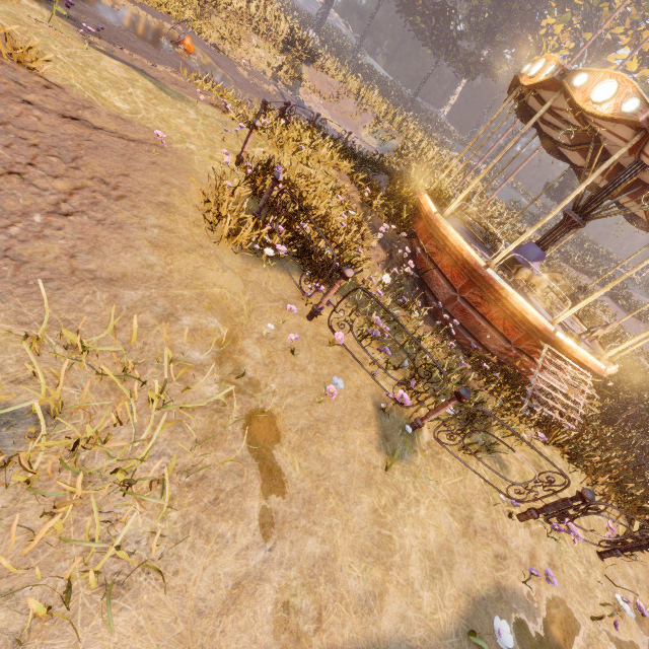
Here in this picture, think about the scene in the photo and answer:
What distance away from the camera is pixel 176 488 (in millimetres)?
2334

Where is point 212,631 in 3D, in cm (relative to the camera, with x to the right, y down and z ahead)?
(-69, 188, 199)

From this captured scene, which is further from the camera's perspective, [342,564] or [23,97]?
[23,97]

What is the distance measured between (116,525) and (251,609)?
1052 millimetres

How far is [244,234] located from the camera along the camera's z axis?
14.7 ft

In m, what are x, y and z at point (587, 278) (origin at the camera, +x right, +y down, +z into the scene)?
(22.67, -3.97, 27.95)

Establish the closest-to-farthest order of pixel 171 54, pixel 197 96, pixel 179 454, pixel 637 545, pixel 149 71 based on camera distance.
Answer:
pixel 179 454, pixel 637 545, pixel 149 71, pixel 197 96, pixel 171 54

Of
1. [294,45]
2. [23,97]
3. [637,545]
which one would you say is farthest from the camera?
[294,45]

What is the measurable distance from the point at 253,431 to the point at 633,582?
21.9 feet

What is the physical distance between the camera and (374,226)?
8.87 m

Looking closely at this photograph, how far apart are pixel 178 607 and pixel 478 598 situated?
9.58 feet

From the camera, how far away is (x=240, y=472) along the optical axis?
8.83 ft

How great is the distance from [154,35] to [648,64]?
139ft

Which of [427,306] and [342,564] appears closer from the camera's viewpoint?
[342,564]

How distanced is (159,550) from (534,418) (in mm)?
7506

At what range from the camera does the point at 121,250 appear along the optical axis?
11.4 feet

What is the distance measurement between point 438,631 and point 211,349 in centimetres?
326

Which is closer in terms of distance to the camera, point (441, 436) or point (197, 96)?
point (441, 436)

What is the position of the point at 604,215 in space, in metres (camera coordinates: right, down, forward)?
(7.68, -2.98, 8.88)

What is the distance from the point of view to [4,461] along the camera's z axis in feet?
6.01

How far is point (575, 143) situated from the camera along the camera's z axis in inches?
385

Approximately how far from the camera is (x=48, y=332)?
253 cm

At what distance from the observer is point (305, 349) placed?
412 centimetres
